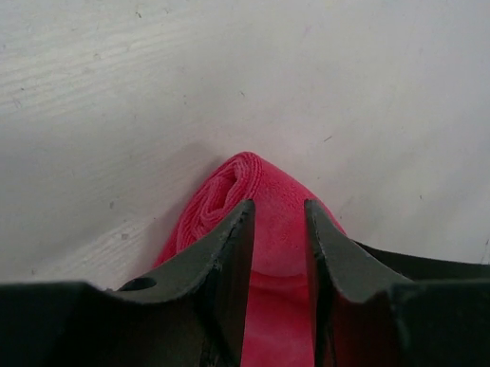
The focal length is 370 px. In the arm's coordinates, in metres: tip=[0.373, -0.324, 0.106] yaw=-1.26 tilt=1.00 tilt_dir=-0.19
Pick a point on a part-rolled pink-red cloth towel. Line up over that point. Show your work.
Part-rolled pink-red cloth towel: pixel (278, 323)
Spot straight below the gripper: (191, 180)
Gap right in the image ≈ 0.050 m
Gap up in the image ≈ -0.095 m
Image right, in the arm's axes = (cos(yaw), sin(yaw)) = (cos(-1.26), sin(-1.26)) = (0.306, -0.952)
Image up, in the arm's axes = (-sin(yaw), cos(yaw)) = (0.952, 0.306)
Move = gap right × image right + gap up × image up = 0.050 × (0.306, -0.952) + (-0.095) × (0.952, 0.306) = (-0.075, -0.077) m
Goal = tip + move = (0.373, -0.324) + (-0.075, -0.077) = (0.298, -0.401) m
Distance to move = √((-0.075)² + (-0.077)²) = 0.107 m
Lined up before moving (within 0.02 m)? 0.107 ≥ 0.02, so no
